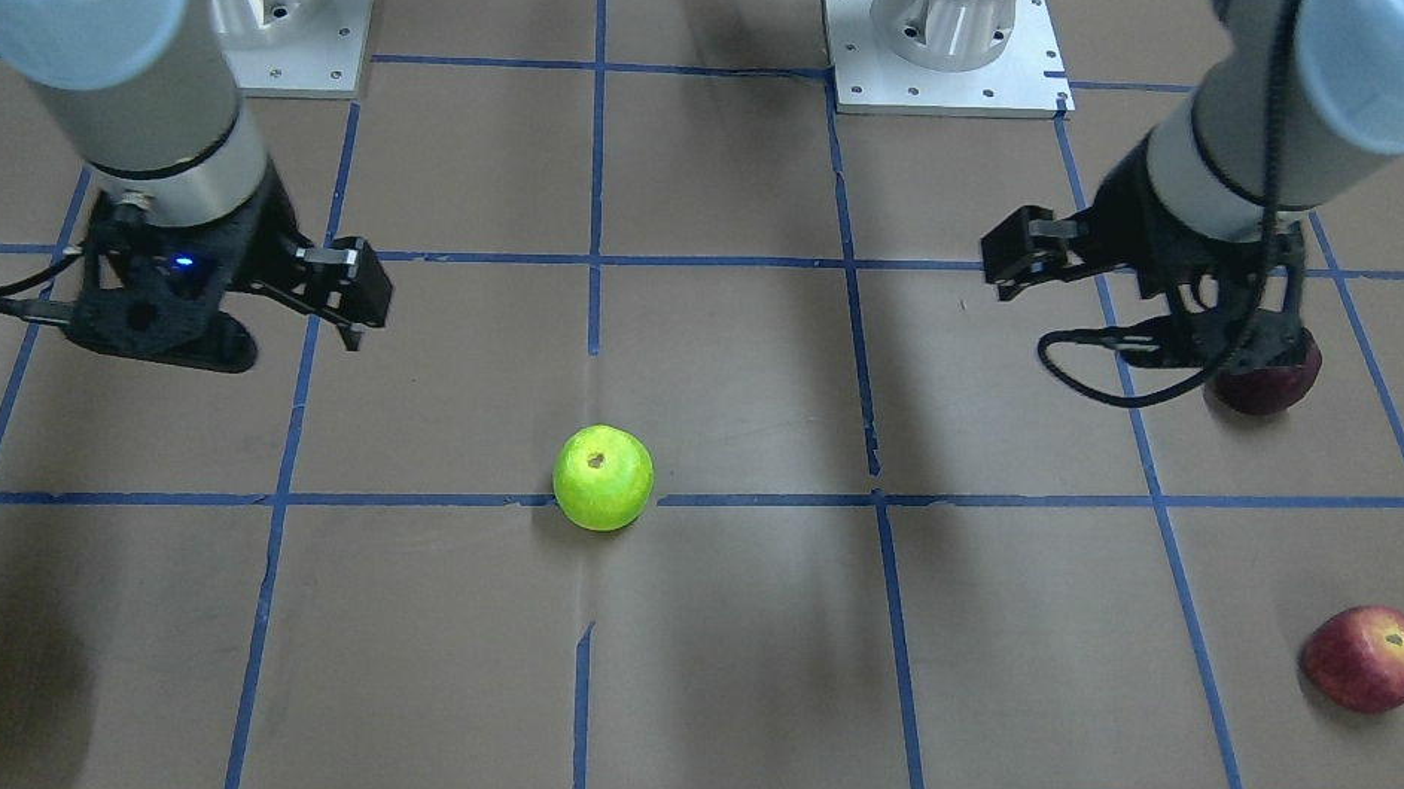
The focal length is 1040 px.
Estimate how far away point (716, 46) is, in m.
1.106
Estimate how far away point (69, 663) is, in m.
0.771
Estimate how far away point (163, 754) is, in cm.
74.4
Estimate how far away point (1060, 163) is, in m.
1.053
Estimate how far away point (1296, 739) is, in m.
0.787
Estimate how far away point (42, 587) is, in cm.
79.7
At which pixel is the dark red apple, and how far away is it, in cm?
(1240, 390), 88.8 cm
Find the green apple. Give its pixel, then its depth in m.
(603, 477), 0.791 m
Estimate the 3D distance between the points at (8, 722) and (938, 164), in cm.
92.7
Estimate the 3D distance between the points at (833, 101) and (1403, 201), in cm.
58.2
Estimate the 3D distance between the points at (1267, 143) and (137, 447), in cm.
83.3
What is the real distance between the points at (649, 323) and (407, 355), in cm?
21.6
